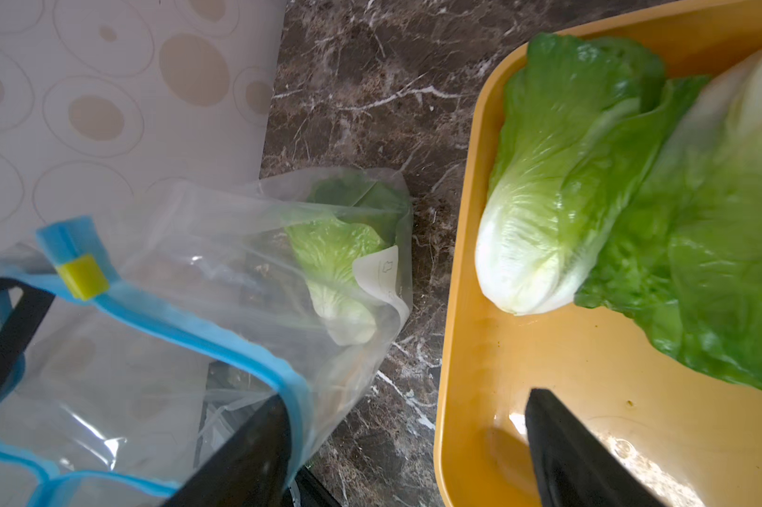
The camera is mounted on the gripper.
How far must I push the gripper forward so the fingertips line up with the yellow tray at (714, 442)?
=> approximately 6.7 centimetres
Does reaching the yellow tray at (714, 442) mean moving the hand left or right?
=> right
